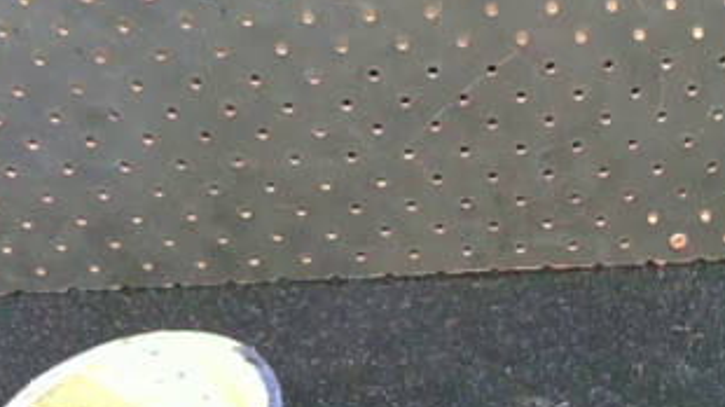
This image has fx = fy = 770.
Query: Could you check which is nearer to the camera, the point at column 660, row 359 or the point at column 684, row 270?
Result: The point at column 660, row 359 is the nearer one.
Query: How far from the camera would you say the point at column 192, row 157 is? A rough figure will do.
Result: Close to 36 centimetres.
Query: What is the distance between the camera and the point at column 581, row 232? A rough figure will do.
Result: Roughly 35 centimetres from the viewpoint.
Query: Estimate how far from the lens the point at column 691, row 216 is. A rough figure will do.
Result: Approximately 34 centimetres.
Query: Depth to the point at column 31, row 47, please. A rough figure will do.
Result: Approximately 35 centimetres.
